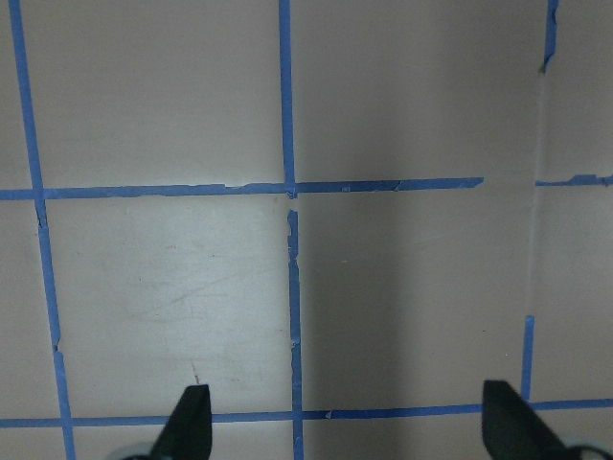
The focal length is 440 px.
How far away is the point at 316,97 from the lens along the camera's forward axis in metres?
0.412

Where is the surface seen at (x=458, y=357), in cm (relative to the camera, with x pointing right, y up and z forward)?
(15.5, -13.1, 46.1)

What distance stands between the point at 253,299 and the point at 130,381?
6.11 inches

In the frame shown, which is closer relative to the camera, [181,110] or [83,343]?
[181,110]

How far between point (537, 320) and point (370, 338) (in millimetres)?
173

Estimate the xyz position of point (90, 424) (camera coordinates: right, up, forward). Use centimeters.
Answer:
(-23.0, -20.2, 46.5)

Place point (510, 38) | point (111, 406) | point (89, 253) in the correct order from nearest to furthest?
point (510, 38) → point (89, 253) → point (111, 406)

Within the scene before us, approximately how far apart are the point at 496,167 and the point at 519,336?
0.582ft

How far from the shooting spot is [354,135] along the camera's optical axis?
419mm

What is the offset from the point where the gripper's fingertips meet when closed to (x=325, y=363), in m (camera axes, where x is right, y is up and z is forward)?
(0.004, -0.079, 0.299)

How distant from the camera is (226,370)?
1.503 feet

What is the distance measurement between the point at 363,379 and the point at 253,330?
0.414ft

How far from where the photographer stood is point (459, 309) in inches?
17.78

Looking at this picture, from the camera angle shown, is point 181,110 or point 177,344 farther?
point 177,344

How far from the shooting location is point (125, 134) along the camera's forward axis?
0.414 m

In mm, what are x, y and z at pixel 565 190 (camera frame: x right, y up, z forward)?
(250, 41, 433)

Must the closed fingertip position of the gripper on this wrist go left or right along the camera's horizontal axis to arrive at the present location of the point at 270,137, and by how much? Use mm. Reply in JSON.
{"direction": "left", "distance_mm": 49}

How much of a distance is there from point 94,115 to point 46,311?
0.201 metres

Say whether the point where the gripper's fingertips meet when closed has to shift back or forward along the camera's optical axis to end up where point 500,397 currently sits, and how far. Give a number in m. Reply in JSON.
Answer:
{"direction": "back", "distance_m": 0.028}

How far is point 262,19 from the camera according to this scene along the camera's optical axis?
0.399 meters

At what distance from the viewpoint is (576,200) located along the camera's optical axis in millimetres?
434

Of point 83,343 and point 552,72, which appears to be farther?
point 83,343

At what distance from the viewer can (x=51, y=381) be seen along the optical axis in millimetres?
456

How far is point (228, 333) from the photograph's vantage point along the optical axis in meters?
0.451

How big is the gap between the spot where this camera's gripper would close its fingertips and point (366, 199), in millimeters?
287

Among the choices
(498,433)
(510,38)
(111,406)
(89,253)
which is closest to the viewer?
(498,433)

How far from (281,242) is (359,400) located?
18.7 centimetres
